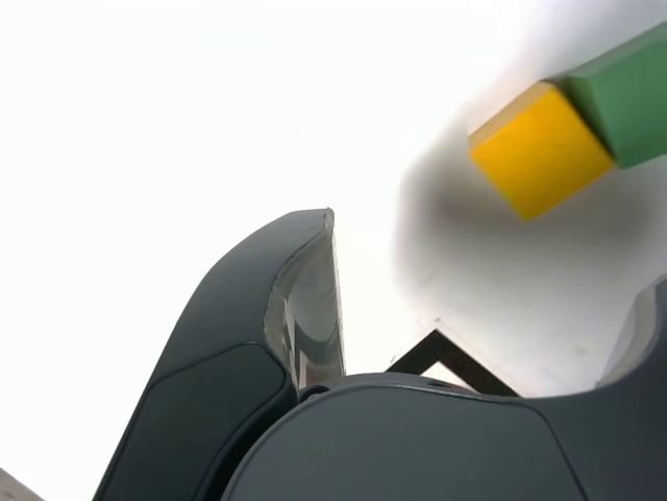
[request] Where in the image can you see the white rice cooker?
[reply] can't see any white rice cooker
